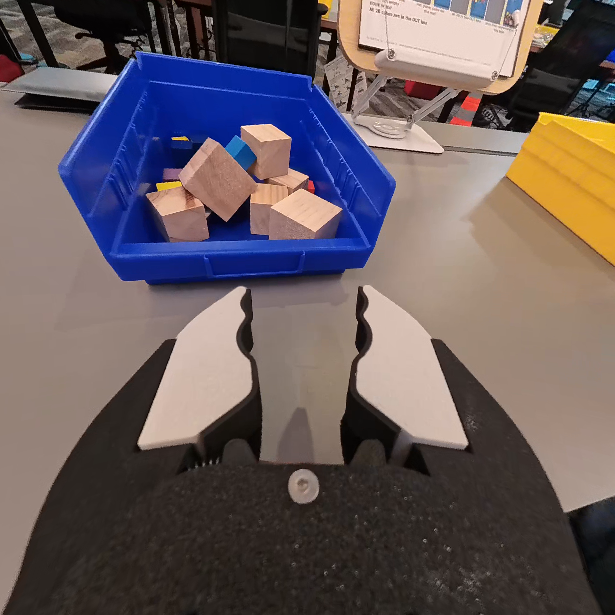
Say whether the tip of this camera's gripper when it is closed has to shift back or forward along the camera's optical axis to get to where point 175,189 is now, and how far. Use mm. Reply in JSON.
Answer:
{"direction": "forward", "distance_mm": 106}

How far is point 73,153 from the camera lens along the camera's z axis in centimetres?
15.1

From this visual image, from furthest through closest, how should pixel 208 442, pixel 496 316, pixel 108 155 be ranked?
1. pixel 496 316
2. pixel 108 155
3. pixel 208 442

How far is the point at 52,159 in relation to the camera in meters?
0.319

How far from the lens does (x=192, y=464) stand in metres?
0.061

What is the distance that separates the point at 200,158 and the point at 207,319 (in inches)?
8.51

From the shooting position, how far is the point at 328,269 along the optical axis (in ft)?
0.787

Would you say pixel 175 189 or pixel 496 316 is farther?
pixel 496 316

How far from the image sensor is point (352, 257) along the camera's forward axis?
0.232 meters

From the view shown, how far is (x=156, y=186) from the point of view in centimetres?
27.3

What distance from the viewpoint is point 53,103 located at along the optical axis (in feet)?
1.297

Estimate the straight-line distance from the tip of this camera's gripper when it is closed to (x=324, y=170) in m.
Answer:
0.223

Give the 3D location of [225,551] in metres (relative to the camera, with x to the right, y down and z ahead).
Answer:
(-0.013, 0.039, 0.041)

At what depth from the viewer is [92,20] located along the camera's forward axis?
1.804 meters

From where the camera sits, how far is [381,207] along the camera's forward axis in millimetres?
209

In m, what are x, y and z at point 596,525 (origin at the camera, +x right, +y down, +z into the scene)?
(0.325, 0.245, 0.290)

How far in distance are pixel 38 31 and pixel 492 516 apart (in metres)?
1.193

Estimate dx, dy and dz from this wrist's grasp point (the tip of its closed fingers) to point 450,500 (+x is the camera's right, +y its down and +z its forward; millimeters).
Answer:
(28, 45, -96)

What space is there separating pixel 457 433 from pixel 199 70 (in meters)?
0.450

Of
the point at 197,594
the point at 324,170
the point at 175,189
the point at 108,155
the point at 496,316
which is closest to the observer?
the point at 197,594

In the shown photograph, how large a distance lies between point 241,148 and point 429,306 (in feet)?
0.803

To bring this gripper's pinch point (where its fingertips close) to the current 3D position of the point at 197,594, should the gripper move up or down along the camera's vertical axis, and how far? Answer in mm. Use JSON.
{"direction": "down", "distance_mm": 51}

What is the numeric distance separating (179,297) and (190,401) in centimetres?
17.9

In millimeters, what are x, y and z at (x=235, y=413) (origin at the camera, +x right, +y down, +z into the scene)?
(-19, 27, 67)

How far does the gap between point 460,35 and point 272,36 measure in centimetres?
139.2

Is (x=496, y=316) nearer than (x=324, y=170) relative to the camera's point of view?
Yes

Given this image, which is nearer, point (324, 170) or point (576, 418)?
point (576, 418)
